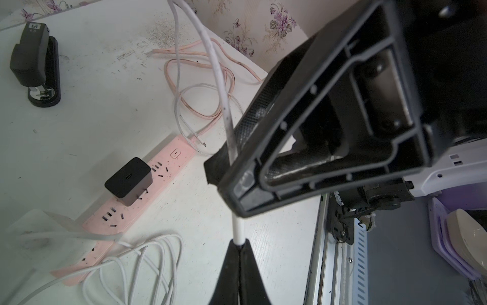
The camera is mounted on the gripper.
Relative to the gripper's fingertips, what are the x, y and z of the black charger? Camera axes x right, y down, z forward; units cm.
-13.9, -1.1, 11.4
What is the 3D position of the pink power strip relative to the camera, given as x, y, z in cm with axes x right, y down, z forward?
-17.2, 8.7, 23.2
